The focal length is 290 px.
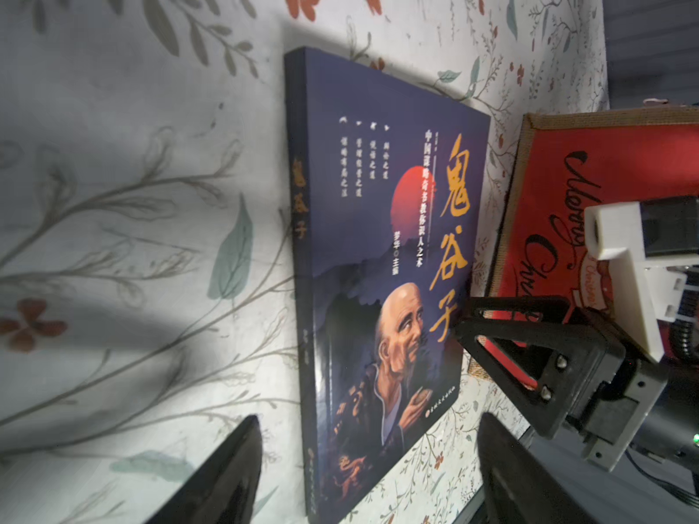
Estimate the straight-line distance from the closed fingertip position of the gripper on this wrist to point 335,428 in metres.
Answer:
0.060

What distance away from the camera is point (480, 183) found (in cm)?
22.6

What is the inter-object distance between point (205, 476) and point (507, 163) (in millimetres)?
302

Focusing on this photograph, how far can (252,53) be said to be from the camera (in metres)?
0.099

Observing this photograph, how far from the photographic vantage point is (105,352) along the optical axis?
8.8 centimetres

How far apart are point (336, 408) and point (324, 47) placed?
15.0 centimetres

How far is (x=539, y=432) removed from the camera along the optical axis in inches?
6.48

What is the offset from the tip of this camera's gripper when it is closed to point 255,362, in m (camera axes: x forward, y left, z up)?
(0.027, 0.044, 0.012)

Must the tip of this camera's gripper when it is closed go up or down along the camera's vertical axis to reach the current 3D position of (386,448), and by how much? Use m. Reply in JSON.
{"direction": "down", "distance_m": 0.062}

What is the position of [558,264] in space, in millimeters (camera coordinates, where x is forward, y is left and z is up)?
(253, -189, -2)

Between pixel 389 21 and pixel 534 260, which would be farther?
pixel 534 260

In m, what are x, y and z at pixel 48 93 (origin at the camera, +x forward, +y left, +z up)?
(0.071, 0.068, 0.036)

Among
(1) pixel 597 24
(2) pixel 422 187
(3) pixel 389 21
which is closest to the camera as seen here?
(3) pixel 389 21

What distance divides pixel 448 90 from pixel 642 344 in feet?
0.583

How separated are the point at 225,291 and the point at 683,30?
29.09 inches

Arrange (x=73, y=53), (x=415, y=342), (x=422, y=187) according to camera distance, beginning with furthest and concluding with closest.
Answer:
(x=415, y=342) → (x=422, y=187) → (x=73, y=53)

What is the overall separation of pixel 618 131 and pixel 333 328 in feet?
0.931

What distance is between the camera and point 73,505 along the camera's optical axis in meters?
0.089

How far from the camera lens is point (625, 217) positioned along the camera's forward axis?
0.509 feet

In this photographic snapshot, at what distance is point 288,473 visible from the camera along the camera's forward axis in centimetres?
14.7

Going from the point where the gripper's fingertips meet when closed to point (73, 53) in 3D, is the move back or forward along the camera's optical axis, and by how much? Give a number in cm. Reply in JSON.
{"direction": "back", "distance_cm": 2.3}

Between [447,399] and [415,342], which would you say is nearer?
[415,342]

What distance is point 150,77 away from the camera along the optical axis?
0.082m

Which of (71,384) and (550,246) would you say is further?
(550,246)

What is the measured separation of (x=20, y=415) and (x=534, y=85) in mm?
392

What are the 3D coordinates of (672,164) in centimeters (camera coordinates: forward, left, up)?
(21.0, -24.9, 7.0)

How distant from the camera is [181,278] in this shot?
0.320ft
